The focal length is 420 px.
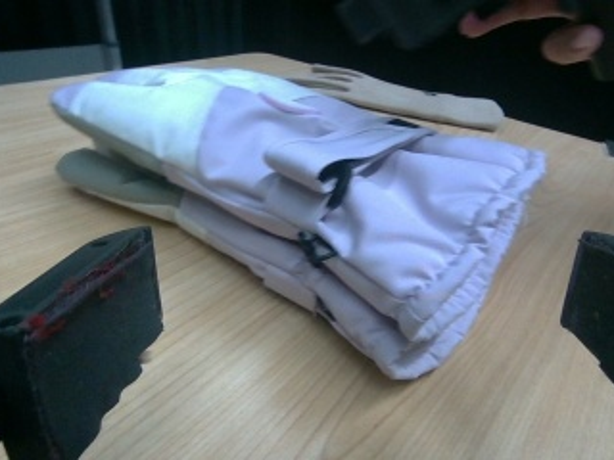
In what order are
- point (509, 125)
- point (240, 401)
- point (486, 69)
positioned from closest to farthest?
1. point (240, 401)
2. point (509, 125)
3. point (486, 69)

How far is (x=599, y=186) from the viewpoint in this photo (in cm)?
31.5

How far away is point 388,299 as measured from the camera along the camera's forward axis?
0.128 meters

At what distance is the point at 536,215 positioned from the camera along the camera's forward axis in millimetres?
270

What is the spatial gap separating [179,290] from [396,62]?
551 millimetres

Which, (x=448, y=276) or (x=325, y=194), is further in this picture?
(x=325, y=194)

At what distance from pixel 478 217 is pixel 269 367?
9.3 cm

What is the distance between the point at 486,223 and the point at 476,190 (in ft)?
0.059

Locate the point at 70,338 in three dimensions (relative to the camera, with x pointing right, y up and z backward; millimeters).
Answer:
(-34, -16, -61)

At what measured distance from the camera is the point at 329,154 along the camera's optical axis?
0.475 feet

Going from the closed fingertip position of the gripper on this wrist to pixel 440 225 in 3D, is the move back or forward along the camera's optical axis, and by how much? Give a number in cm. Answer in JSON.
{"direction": "forward", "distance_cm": 2.4}

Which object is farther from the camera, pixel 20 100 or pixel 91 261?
pixel 20 100

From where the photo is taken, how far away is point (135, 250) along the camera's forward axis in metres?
0.077

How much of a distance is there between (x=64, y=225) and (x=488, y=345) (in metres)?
0.220

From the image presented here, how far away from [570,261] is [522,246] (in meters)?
0.026

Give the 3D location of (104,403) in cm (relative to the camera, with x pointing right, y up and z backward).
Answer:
(-3.3, -2.9, -6.9)

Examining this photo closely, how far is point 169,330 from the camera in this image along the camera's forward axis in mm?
171

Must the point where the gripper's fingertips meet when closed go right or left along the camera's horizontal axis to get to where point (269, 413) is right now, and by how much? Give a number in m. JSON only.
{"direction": "left", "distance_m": 0.027}

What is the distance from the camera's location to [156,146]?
192 millimetres

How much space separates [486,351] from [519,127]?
33.2 centimetres

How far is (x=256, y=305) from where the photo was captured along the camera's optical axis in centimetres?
18.5

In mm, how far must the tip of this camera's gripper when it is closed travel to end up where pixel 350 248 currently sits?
26

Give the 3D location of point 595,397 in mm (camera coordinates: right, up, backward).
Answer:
(110, -64, -153)

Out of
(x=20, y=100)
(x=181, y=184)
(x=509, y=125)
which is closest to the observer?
(x=181, y=184)

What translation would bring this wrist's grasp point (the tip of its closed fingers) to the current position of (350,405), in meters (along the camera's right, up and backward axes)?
(0.001, -0.054, -0.033)

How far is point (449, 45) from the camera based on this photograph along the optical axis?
0.558 metres

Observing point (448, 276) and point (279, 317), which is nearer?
point (448, 276)
